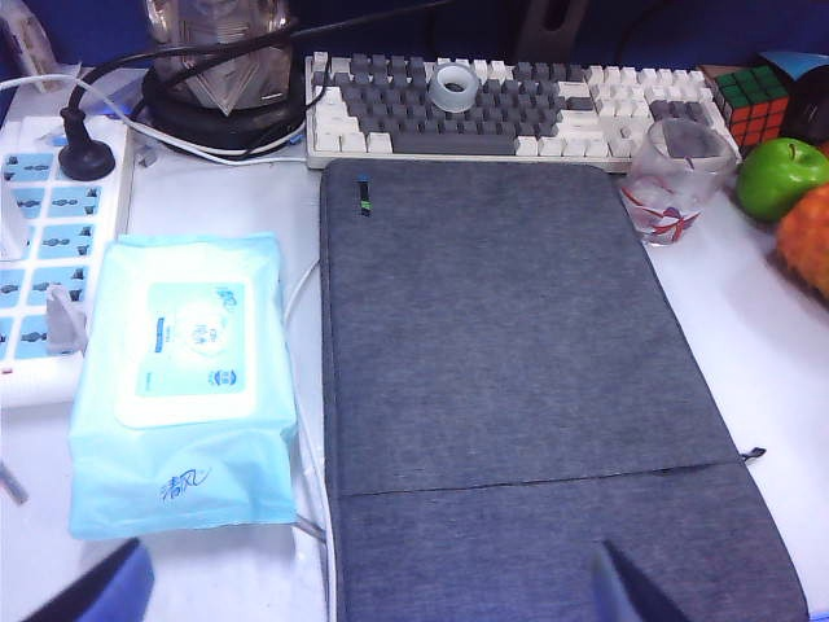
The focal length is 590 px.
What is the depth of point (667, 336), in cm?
45.9
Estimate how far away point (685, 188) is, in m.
0.51
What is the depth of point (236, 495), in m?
0.32
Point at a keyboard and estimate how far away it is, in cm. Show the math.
Position in the image: (536, 110)
Endpoints: (309, 110), (721, 115)
Apparent size = sqrt((721 - 309)**2 + (115 - 110)**2) = 412 px
Actual size ~ 43.0 cm
Depth = focal length * actual size / apparent size = 590 * 43.0 / 412 = 61.6 cm
